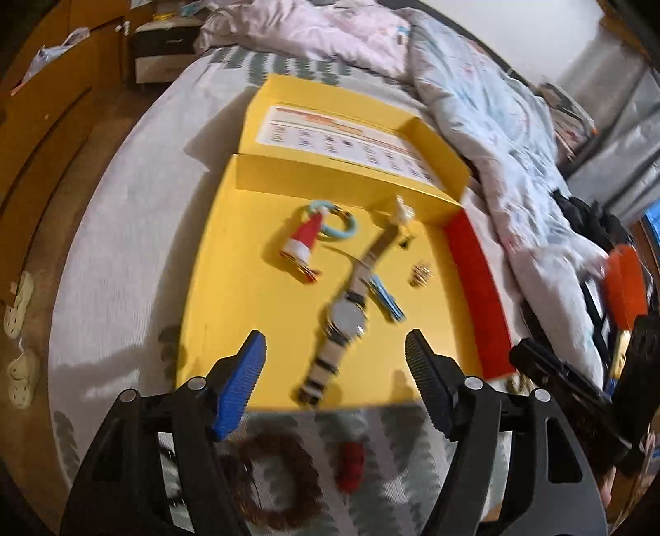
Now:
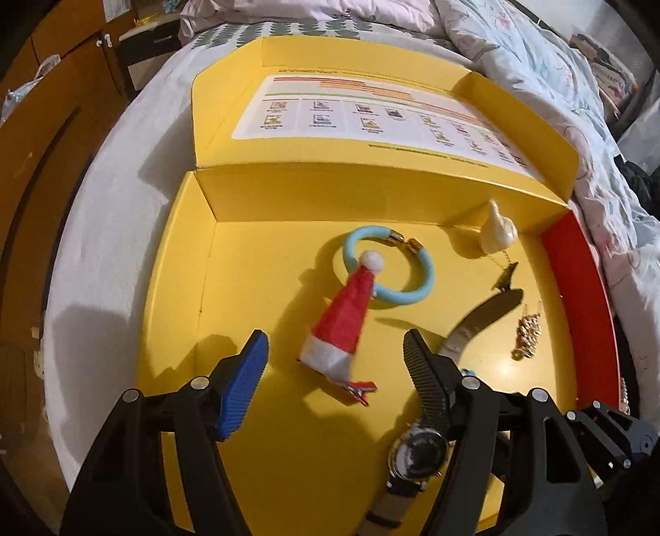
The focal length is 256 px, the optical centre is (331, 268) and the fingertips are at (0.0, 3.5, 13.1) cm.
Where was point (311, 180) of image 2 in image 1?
[295, 172]
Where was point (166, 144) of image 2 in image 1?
[204, 134]
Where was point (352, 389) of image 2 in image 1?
[308, 270]
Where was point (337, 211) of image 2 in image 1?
[306, 192]
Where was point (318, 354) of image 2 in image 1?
[292, 245]
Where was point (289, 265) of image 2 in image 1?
[277, 215]
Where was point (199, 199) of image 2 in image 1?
[234, 173]
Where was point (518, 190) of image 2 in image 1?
[418, 191]
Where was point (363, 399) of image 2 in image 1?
[313, 277]
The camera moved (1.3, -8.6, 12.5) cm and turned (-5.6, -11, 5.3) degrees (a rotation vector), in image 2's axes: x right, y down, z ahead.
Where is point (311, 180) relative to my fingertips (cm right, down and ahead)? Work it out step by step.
Same point in image 1: (295, 172)
Lens distortion: too large to triangulate
Depth ≈ 14.9 cm
Right of the camera ≈ -1.2 cm
Down from the camera ≈ -5.4 cm
From the fingertips = (right, down, depth) - fingertips = (-1.2, -5.4, 14.9) - (0.0, 3.5, 13.1) = (-1.2, -8.9, 1.8) cm
Between the fingers? no
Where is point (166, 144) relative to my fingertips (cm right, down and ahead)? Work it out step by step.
Same point in image 1: (204, 134)
Lens distortion: large, but it mostly cancels out here
With the camera's turn undone = (204, 134) rotated by (5.6, 11, -5.3) degrees = (243, 123)
Parallax in x = 243 - 166 = 77 px
Pixels from centre = 243 - 331 = -88 px
Depth = (focal length × move right - pixels from centre × move ahead) / parallax = (256 × 1.3 - (-88) × 12.5) / 77 = (332.8 - (-1100)) / 77 = 1432.8 / 77 = 18.6 cm
Right of the camera ≈ -15.8 cm
Down from the camera ≈ -12.0 cm
From the fingertips = (right, down, depth) - fingertips = (-15.8, -12.0, 18.6) - (0.0, 3.5, 13.1) = (-15.8, -15.5, 5.5) cm
Between the fingers? no
